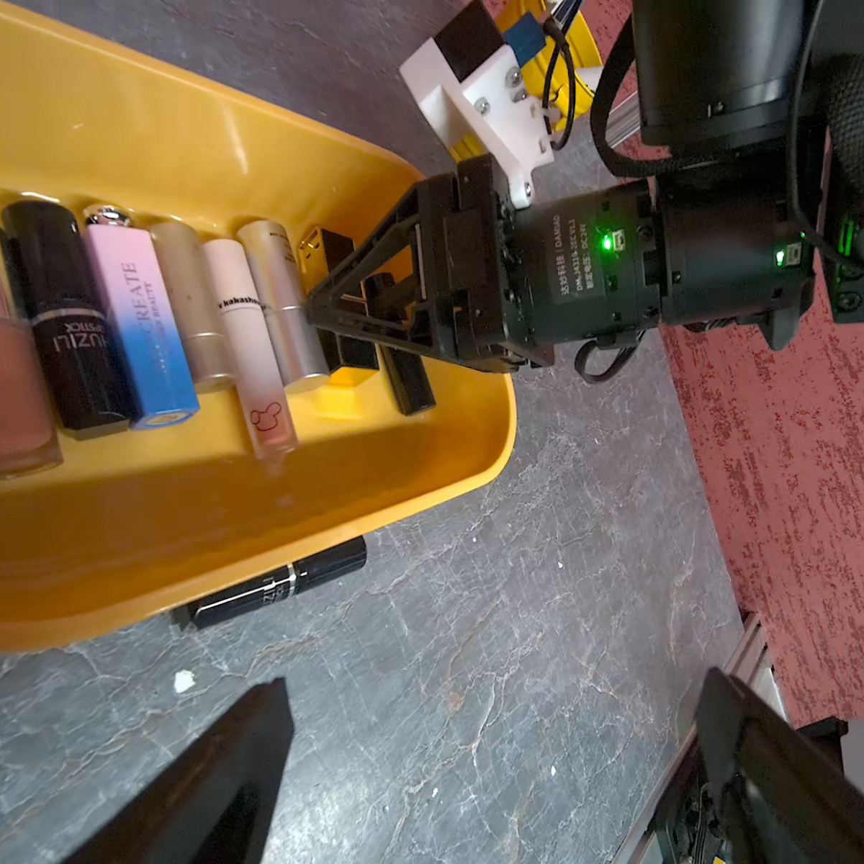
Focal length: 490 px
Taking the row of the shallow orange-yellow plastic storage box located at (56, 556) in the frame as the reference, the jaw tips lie below it.
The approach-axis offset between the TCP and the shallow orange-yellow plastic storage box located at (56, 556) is 6 centimetres.
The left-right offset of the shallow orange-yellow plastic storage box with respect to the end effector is 14 centimetres left.
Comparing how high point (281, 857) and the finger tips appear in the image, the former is lower.
